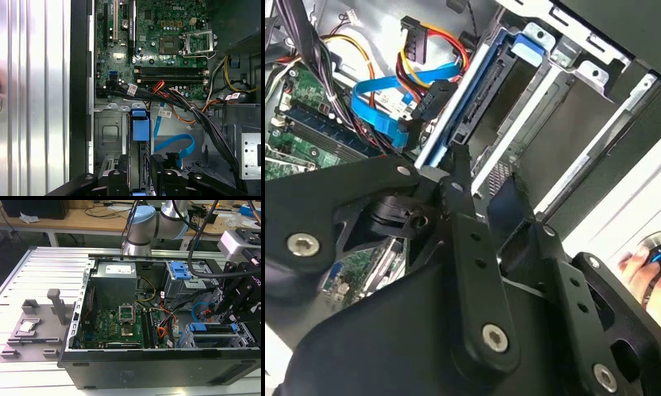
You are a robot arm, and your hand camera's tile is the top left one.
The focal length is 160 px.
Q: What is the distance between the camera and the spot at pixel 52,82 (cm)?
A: Estimated at 36.3 cm.
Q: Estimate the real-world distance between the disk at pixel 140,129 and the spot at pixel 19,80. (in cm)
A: Just about 31.3 cm.
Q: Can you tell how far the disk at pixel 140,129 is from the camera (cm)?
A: The camera is 20.9 cm from the disk at pixel 140,129.
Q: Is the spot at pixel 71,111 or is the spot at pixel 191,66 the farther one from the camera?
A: The spot at pixel 191,66.
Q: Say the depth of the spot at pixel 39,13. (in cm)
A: About 36.2 cm from the camera.
